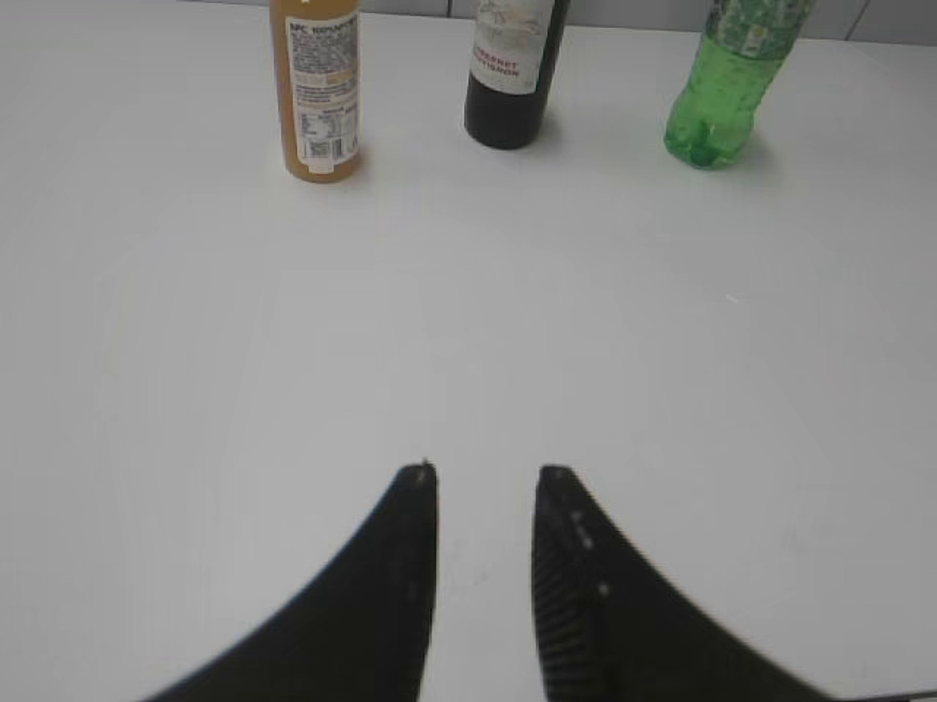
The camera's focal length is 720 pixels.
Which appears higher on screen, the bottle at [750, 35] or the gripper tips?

In the photo, the bottle at [750, 35] appears higher than the gripper tips.

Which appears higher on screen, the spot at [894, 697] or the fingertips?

The fingertips are higher in the picture.

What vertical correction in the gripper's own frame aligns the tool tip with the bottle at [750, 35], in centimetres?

Shift 8 centimetres up.

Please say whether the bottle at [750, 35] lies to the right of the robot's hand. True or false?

true

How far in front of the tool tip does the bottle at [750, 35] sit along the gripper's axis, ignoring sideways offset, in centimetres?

41 centimetres in the pointing direction.

